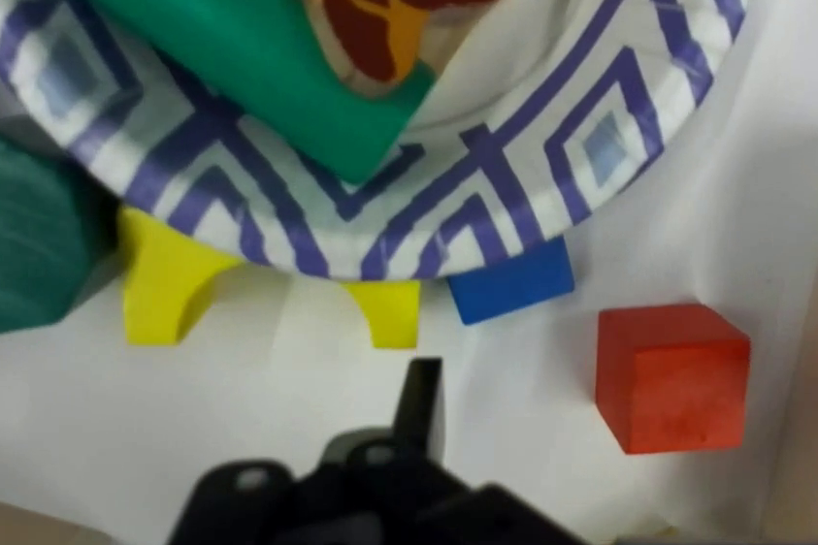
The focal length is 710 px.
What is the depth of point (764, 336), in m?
0.206
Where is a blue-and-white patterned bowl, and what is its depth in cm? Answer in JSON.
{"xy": [590, 156], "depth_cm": 14.6}
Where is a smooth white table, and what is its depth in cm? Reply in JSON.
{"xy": [164, 407], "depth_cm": 18.7}
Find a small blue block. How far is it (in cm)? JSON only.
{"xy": [512, 287], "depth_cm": 17.4}
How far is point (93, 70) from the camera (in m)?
0.132
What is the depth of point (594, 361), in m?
0.201
